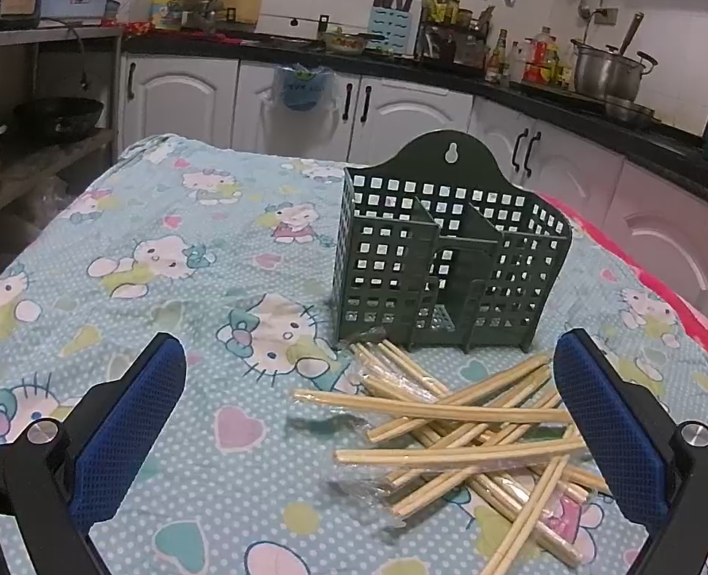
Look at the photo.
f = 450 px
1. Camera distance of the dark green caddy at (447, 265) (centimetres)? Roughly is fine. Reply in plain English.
The range from the camera to the dark green caddy at (447, 265) is 33cm.
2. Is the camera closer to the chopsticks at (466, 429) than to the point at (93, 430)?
No
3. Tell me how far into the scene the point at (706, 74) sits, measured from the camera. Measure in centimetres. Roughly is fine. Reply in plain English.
Along the camera's viewing axis, the point at (706, 74) is 94cm out.
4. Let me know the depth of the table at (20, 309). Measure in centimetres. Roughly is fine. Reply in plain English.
The table at (20, 309) has a depth from the camera of 29cm.
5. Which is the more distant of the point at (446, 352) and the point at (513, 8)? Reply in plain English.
Between the point at (446, 352) and the point at (513, 8), the one lying at greater depth is the point at (513, 8).
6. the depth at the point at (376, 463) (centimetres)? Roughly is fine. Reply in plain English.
The camera's distance to the point at (376, 463) comes out to 22cm.
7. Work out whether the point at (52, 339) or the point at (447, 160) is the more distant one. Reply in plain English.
Of the point at (52, 339) and the point at (447, 160), the more distant from the viewpoint is the point at (447, 160).
